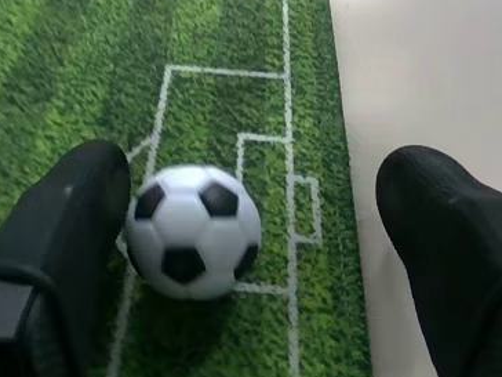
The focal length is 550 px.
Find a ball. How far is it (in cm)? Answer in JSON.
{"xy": [193, 229], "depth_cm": 9.0}
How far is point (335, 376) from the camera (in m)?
0.091
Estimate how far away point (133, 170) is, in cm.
11.8
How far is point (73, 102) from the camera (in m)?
0.133
